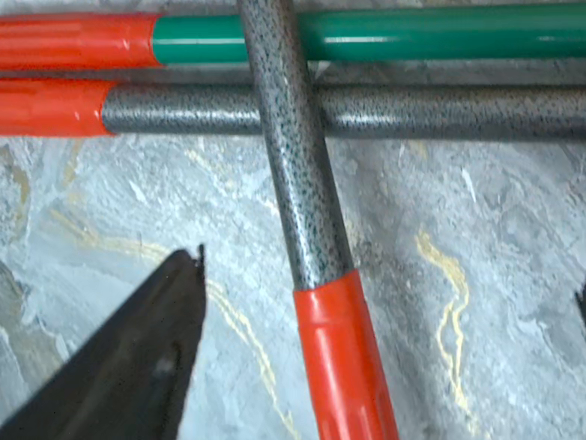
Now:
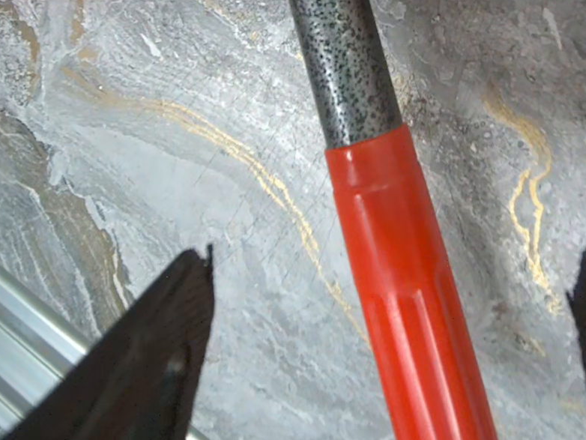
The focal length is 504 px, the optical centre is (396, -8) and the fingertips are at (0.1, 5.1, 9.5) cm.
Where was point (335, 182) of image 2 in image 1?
[299, 319]
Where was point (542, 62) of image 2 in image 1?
[462, 212]
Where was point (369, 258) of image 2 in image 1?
[323, 382]
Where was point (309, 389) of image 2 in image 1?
out of view
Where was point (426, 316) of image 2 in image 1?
[368, 430]
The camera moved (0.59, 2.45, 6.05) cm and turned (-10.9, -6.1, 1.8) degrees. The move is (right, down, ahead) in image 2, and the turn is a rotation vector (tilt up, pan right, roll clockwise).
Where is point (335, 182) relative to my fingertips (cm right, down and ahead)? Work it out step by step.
In image 1: (299, 319)
Lens distortion: small
Without the rotation = (299, 319) rotated by (10.9, 6.1, -1.8) degrees = (368, 195)
Shift in x = 368 - 335 = 33 px
Pixels from centre = 368 - 396 = -28 px
Depth = (focal length · move right - pixels from centre · move ahead) / shift = (504 · 0.59 - (-28) · 6.05) / 33 = (297.36 - (-169.4)) / 33 = 466.76 / 33 = 14.1 cm
Right of the camera ≈ -1.7 cm
Down from the camera ≈ 5.0 cm
Offset = (right, down, depth) - fingertips = (-1.7, 5.0, 14.1) - (0.1, 5.1, 9.5) = (-1.8, -0.1, 4.6) cm
Between the fingers? no
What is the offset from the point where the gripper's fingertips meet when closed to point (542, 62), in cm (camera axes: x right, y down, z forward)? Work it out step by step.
In image 1: (462, 212)
Lens distortion: small, but non-square pixels can throw off triangulation
Estimated depth ≈ 17.3 cm
Right of the camera = (x - centre x) · depth / focal length = (542 - 396) · 17.3 / 504 = 5.0 cm
Down from the camera = (y - centre y) · depth / focal length = (62 - (-8)) · 17.3 / 504 = 2.4 cm
Offset = (right, down, depth) - fingertips = (5.0, 2.4, 17.3) - (0.1, 5.1, 9.5) = (4.9, -2.7, 7.8) cm
Between the fingers? no
